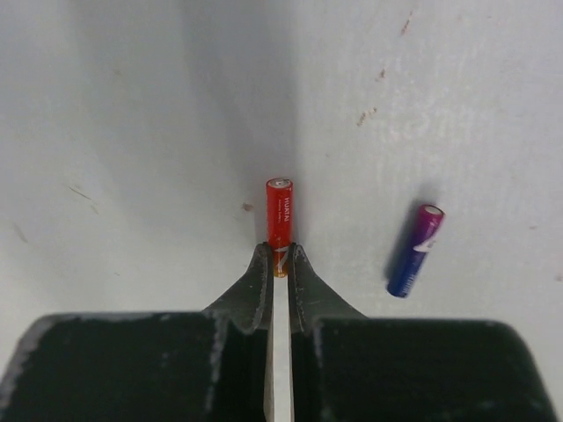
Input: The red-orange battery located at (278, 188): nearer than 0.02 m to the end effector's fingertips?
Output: No
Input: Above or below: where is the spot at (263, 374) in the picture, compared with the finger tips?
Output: Below
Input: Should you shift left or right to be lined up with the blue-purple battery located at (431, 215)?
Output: right
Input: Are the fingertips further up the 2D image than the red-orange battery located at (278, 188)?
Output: No
